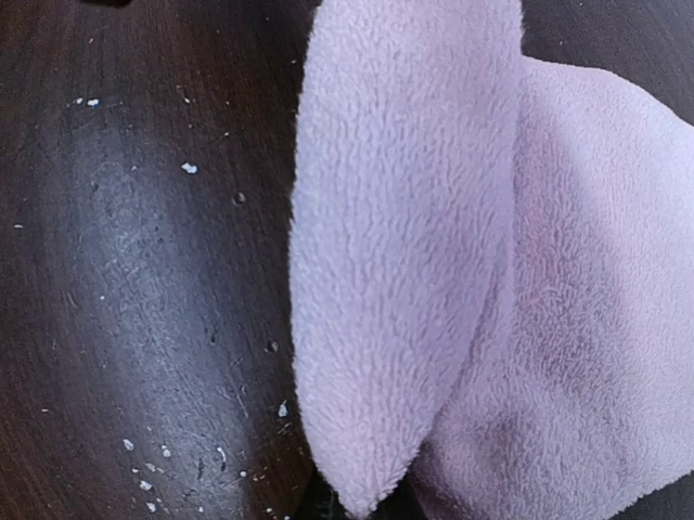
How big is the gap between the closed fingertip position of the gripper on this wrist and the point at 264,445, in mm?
27

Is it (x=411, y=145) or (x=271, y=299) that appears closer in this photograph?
(x=411, y=145)

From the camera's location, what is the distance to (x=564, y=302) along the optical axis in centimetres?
9.1

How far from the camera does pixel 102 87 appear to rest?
0.327 ft

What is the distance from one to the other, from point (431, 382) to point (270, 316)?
0.050 metres

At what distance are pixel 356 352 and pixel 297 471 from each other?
5.8 cm

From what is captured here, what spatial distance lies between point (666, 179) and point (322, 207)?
13.3 centimetres

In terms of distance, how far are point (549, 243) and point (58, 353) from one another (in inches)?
6.05

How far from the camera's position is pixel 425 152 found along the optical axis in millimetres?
65

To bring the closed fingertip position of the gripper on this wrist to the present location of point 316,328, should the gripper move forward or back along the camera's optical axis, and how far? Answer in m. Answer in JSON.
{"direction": "back", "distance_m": 0.027}

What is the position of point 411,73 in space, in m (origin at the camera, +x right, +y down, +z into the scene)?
(0.011, -0.035, 0.064)

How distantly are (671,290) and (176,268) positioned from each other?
0.565ft

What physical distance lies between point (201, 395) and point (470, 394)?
0.073 m

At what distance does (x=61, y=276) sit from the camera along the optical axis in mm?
93

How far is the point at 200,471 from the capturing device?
0.302 feet

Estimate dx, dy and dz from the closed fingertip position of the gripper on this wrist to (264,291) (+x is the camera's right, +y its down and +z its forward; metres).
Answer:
(-0.026, -0.045, 0.007)

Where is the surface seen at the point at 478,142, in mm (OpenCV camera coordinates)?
(25, -23, 67)

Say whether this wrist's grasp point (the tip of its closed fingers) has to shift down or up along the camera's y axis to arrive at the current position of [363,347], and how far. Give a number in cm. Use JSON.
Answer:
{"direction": "up", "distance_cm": 3.9}

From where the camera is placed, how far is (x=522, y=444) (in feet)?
0.245

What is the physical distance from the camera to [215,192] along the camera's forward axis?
10.0 cm

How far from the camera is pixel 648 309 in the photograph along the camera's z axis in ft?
0.326

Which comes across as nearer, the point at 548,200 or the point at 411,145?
the point at 411,145

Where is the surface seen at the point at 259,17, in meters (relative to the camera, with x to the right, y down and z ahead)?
(-0.032, -0.084, 0.107)

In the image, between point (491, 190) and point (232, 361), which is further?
point (232, 361)

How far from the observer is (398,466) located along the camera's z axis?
0.062 m
